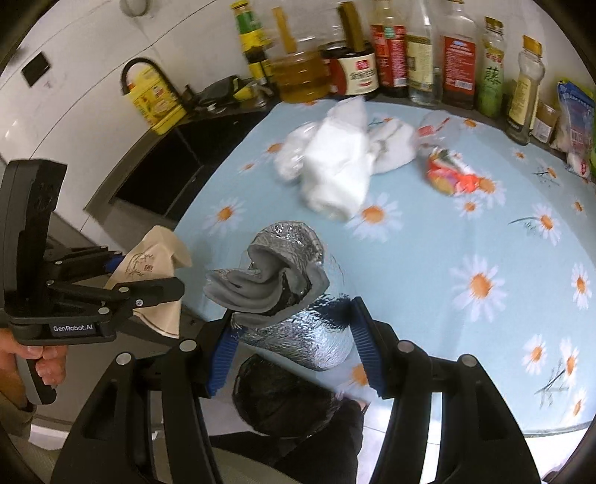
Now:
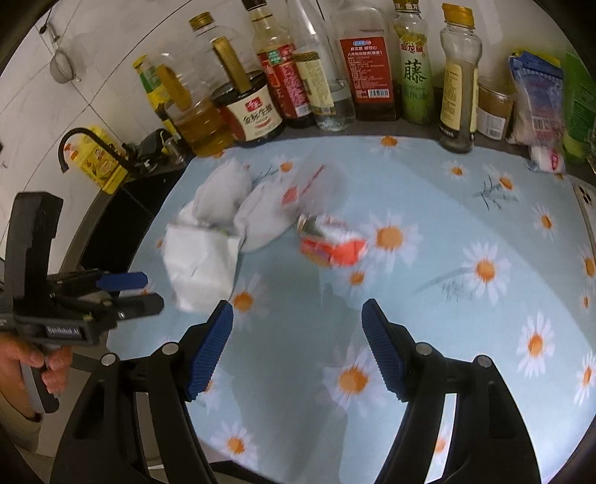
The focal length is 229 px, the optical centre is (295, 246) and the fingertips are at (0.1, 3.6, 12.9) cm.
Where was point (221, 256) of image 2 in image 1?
[364, 164]
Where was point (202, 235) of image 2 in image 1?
[357, 138]
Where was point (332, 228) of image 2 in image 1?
[459, 161]
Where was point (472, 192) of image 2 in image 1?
[531, 172]
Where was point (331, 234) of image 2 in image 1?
[459, 164]
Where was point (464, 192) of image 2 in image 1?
[526, 170]
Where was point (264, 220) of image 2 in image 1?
[400, 146]
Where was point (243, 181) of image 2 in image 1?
[366, 119]
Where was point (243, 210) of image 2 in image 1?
[378, 135]
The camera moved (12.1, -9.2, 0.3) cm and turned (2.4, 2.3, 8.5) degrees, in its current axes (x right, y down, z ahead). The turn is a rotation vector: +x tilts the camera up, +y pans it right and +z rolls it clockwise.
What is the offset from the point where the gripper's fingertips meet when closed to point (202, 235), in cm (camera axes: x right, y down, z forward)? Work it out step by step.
In image 1: (357, 138)
Lens distortion: too large to triangulate
Estimated depth ≈ 19.4 cm
Right of the camera ≈ -8.3 cm
Down from the camera ≈ -1.0 cm
Offset = (right, down, depth) - fingertips = (-8.3, -1.0, 19.4) - (0.1, 3.6, 12.9) = (-8.4, -4.6, 6.5) cm
Would closing now pinch that exact spot? no
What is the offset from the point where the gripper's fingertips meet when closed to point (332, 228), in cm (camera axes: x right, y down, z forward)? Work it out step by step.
In image 1: (459, 161)
Lens distortion: too large to triangulate
Estimated depth ≈ 19.3 cm
Right of the camera = (x - centre x) * depth / focal length = (332 - 295) * 19.3 / 229 = 3.1 cm
Down from the camera = (y - centre y) * depth / focal length = (228 - 246) * 19.3 / 229 = -1.5 cm
Offset = (right, down, depth) - fingertips = (3.1, -1.5, 19.3) - (0.1, 3.6, 12.9) = (3.0, -5.1, 6.4) cm
Would closing now pinch that exact spot? no
